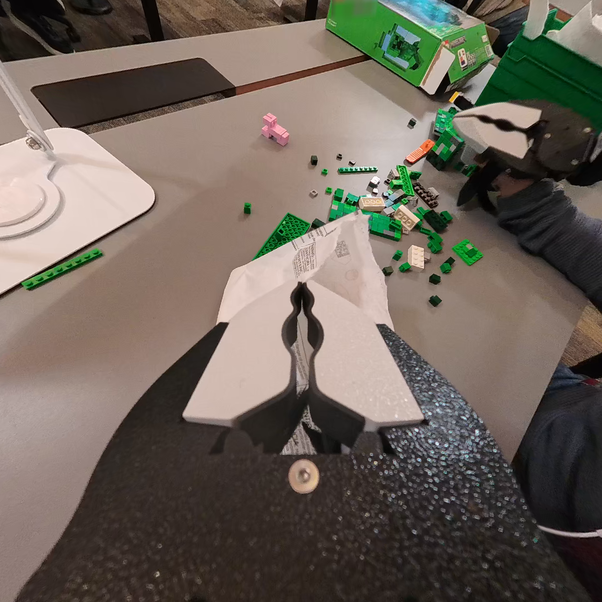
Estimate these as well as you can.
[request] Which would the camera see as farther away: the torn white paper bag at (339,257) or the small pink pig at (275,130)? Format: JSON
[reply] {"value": "small pink pig"}
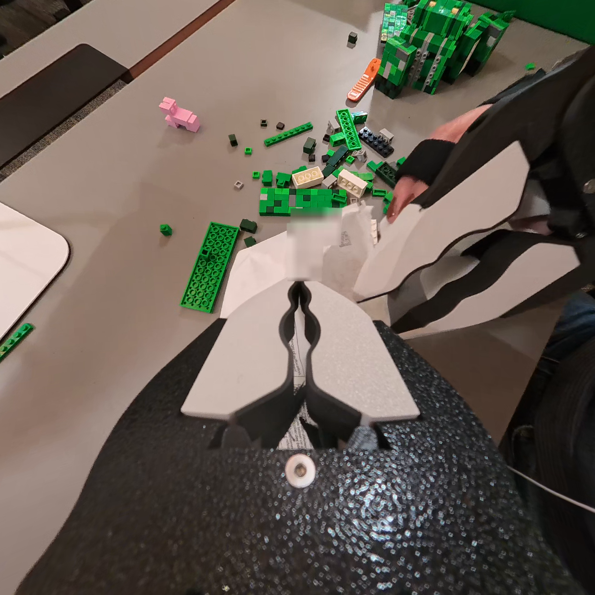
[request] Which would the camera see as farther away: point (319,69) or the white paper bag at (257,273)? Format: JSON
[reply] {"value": "point (319,69)"}
